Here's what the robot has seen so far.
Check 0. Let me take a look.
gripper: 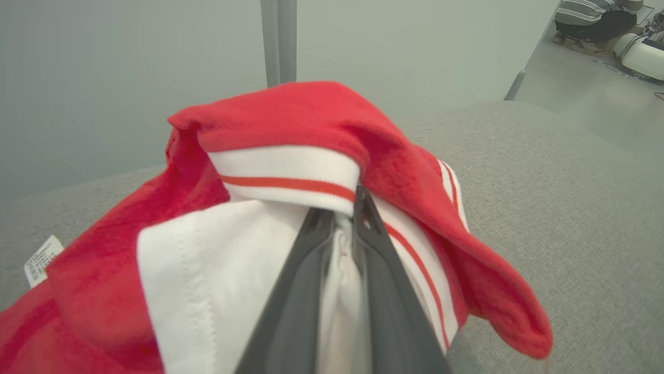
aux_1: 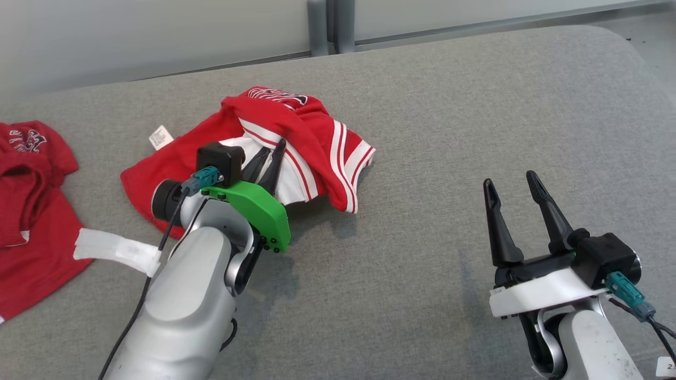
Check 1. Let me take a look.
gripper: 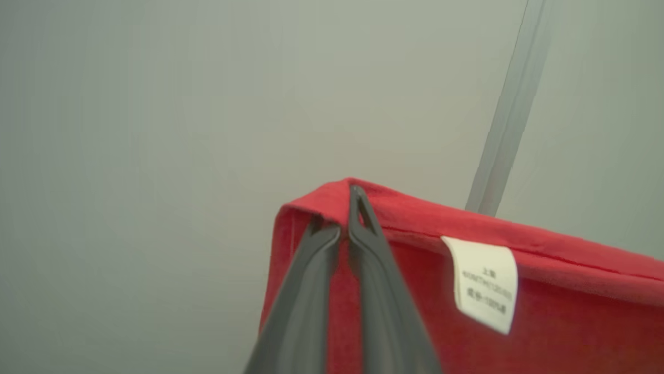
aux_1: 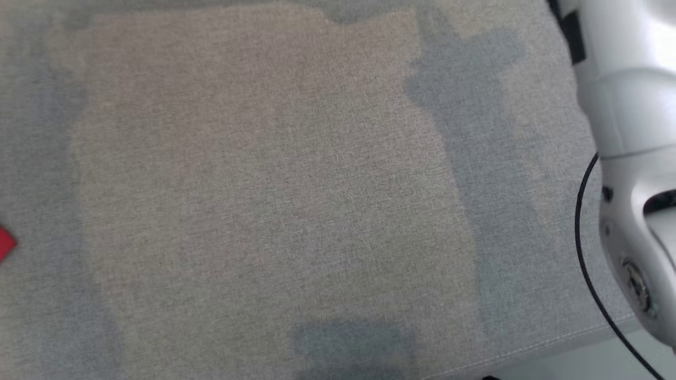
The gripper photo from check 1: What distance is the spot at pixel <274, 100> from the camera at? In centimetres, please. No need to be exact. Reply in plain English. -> From the lens, the spot at pixel <274, 100> is about 30 centimetres away.
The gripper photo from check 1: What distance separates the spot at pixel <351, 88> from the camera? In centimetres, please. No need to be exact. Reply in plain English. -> The spot at pixel <351, 88> is at a depth of 32 centimetres.
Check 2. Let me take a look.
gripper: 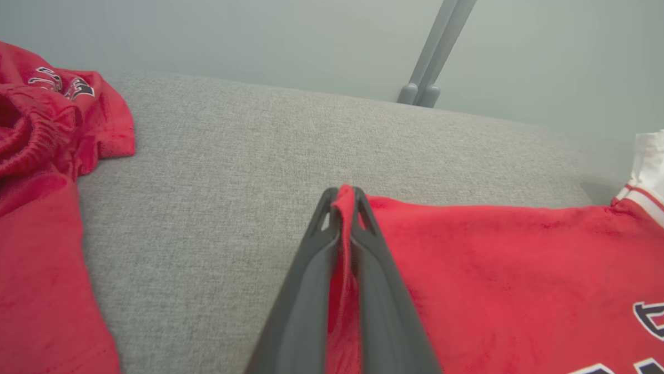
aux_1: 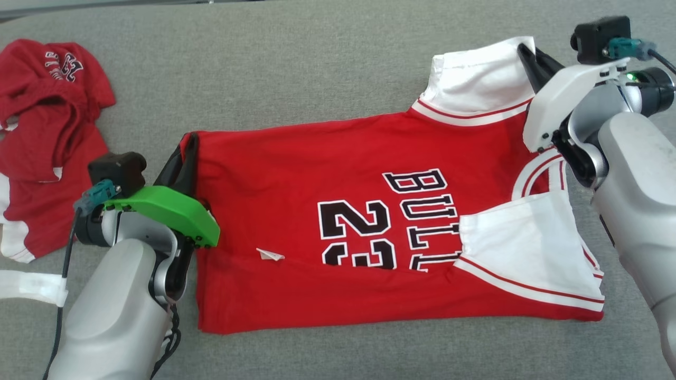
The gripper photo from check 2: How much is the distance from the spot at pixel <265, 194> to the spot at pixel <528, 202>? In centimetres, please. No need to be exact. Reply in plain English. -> The vector from the spot at pixel <265, 194> to the spot at pixel <528, 202> has a length of 20 centimetres.
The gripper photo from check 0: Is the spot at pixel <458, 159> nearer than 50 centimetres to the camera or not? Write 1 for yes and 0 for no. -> 1
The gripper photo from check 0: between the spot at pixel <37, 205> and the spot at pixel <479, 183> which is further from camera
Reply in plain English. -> As for the spot at pixel <37, 205> and the spot at pixel <479, 183>, the farther away is the spot at pixel <479, 183>.
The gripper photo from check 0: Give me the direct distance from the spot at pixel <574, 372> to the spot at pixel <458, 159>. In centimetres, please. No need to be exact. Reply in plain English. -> In the real scene, the spot at pixel <574, 372> and the spot at pixel <458, 159> are separated by 23 centimetres, point to point.
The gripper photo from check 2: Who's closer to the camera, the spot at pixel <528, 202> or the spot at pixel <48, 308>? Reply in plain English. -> Of the two, the spot at pixel <528, 202> and the spot at pixel <48, 308>, the one nearest the camera is the spot at pixel <48, 308>.
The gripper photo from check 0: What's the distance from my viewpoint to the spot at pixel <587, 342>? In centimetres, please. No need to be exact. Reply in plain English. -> In camera coordinates, the spot at pixel <587, 342> has a depth of 19 centimetres.
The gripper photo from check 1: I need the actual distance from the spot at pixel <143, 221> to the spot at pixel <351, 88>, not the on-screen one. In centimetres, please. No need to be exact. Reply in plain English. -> distance from the spot at pixel <143, 221> to the spot at pixel <351, 88> is roughly 29 centimetres
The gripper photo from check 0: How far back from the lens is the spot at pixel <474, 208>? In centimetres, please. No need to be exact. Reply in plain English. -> The spot at pixel <474, 208> has a depth from the camera of 28 centimetres.
